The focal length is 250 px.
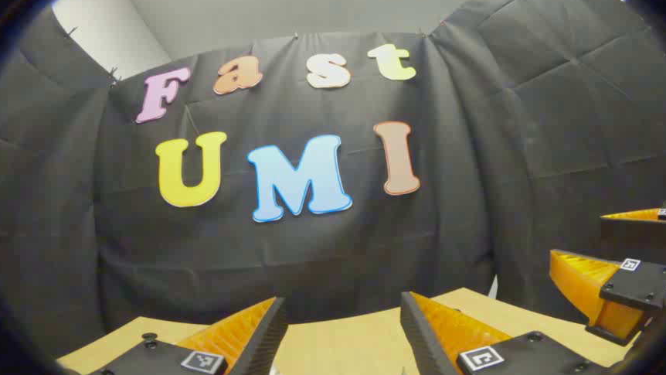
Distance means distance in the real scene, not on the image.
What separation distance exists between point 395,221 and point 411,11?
123.7cm

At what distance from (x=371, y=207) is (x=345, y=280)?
228mm

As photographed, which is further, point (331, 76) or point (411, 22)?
point (411, 22)

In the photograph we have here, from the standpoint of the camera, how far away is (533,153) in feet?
1.623

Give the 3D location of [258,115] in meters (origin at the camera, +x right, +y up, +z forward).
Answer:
(-0.209, 0.226, 0.641)

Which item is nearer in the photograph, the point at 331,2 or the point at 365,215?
the point at 365,215

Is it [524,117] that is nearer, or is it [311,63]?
[524,117]

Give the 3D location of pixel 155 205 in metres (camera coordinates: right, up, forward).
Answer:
(-0.510, -0.059, 0.576)

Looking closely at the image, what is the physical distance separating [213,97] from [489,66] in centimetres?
85.5

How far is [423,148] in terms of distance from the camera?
2.204 ft

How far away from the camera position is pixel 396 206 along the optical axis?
64.0cm

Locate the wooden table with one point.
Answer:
(341, 359)

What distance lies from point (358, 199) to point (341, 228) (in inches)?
3.73

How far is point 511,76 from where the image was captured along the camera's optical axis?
0.508 m

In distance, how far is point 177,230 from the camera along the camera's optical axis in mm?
576

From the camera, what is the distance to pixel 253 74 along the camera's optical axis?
2.135 ft

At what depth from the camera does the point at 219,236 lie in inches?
23.10

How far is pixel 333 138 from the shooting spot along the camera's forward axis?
638mm
